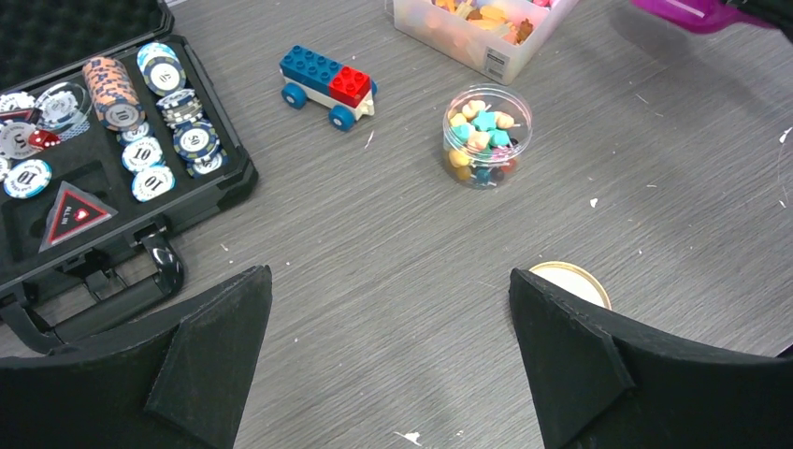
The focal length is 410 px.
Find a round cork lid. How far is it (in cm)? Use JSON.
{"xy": [578, 279], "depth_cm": 37.0}
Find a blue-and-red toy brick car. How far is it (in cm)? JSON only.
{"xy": [327, 82], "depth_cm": 41.5}
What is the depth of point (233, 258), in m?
0.390
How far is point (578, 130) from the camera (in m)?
0.438
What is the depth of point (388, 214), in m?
0.404
